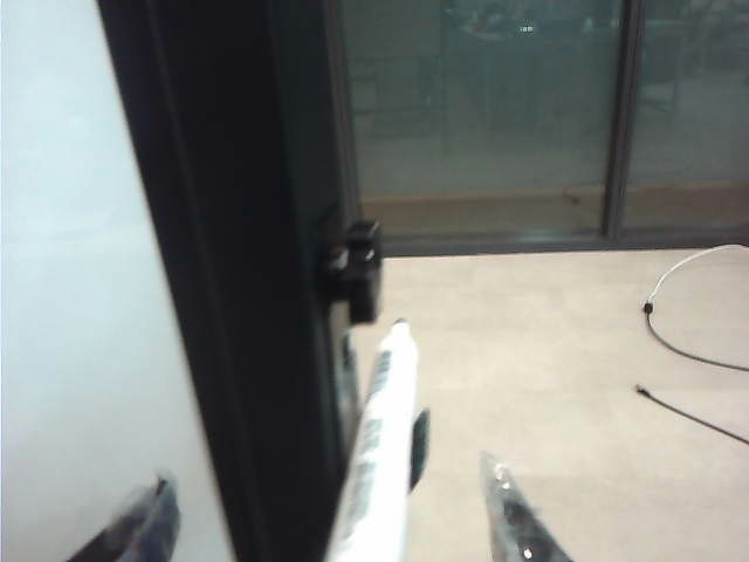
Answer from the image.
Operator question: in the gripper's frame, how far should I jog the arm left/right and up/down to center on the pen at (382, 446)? right: 0.8 centimeters, then down: 2.7 centimeters
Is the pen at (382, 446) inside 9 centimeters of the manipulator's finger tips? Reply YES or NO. YES
